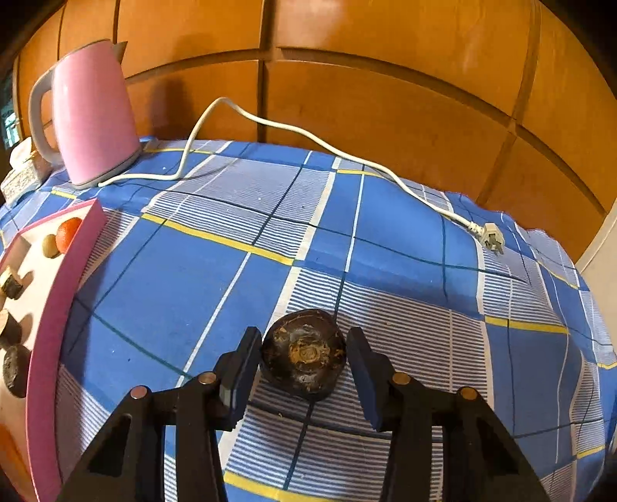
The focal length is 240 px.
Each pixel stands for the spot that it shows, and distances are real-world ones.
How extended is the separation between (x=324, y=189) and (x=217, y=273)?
157mm

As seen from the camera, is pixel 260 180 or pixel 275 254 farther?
pixel 260 180

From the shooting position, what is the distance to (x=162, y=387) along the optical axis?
0.111m

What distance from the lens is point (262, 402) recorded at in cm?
11.7

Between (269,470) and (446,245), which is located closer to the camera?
(269,470)

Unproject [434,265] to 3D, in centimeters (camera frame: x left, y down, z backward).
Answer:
(-12.3, -0.3, -20.0)

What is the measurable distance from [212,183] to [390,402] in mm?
269

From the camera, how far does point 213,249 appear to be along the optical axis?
0.607 feet

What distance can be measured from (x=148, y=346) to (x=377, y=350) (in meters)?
0.151

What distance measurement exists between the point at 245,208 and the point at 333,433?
0.202 m

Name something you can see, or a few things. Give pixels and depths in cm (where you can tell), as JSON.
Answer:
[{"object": "tray", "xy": [50, 332]}, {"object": "dark round fruit", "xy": [303, 353], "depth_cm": 11.5}]

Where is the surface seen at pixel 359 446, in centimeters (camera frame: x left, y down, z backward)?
(-3.1, 9.9, -10.3)

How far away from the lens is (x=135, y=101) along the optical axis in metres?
0.308

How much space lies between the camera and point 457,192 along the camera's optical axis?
1.037 ft

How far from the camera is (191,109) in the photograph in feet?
1.048

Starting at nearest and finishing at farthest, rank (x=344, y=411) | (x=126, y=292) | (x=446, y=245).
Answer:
(x=344, y=411) → (x=126, y=292) → (x=446, y=245)

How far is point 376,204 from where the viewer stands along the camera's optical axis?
241 millimetres

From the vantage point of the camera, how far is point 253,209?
0.223 m
